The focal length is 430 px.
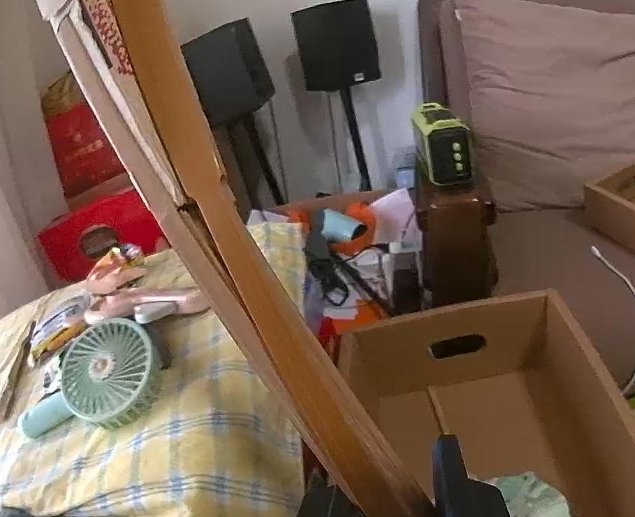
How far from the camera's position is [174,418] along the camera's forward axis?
258 millimetres

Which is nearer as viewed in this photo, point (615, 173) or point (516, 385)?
point (516, 385)

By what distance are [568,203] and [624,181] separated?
128 mm

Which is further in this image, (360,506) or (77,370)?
(77,370)

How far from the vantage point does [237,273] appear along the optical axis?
0.270 ft

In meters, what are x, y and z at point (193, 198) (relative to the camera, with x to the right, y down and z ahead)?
(-0.024, -0.012, 0.081)

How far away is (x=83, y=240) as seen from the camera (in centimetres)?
85.9

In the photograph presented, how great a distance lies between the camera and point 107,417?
258 mm

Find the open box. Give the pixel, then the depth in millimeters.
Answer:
(612, 423), 260 millimeters

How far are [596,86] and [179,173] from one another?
93.8cm

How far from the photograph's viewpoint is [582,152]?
724mm

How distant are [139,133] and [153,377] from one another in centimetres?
24.4

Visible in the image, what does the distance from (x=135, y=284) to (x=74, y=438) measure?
0.254m

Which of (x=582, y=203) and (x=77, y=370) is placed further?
(x=582, y=203)

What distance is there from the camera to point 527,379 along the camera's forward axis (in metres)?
0.444

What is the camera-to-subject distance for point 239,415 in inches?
10.31

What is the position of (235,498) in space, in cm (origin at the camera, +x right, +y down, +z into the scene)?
(-5.4, 13.6, 22.1)

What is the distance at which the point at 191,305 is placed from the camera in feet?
1.239
